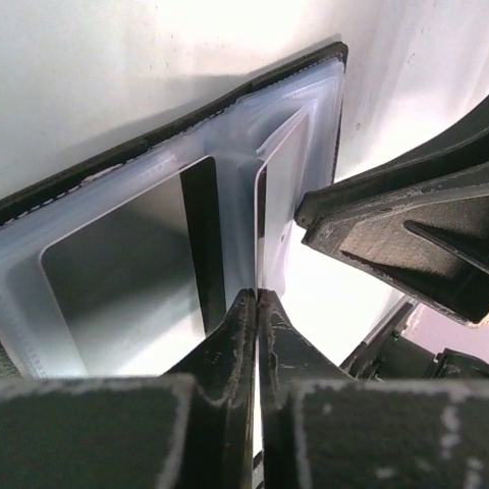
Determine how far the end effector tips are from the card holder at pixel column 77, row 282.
Approx. 6.0 cm
